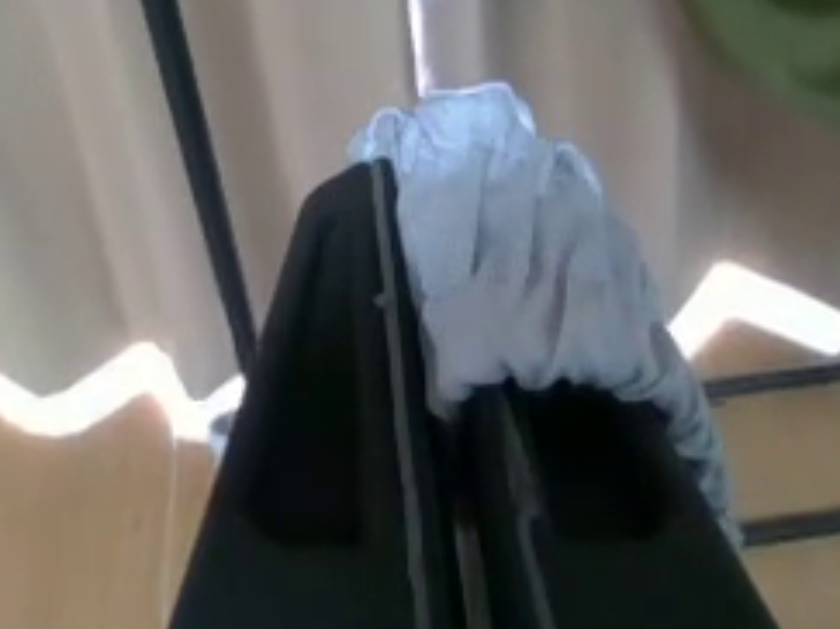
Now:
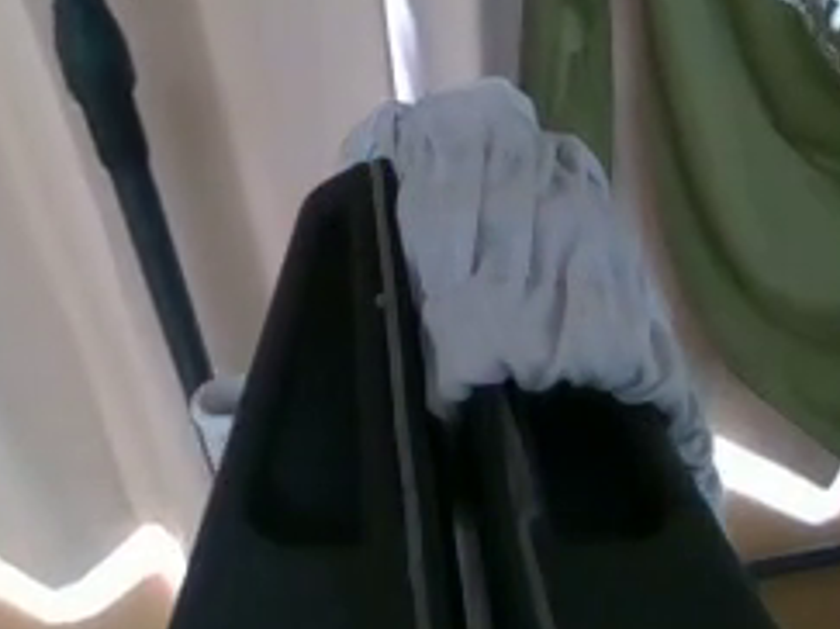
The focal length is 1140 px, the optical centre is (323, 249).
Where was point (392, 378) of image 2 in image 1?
on the gripper
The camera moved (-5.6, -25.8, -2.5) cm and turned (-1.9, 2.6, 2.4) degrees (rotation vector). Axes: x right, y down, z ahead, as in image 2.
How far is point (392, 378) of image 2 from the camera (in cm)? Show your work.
Same point in image 1: it moves with the camera, so can't triangulate
Estimated depth ≈ 8.6 cm
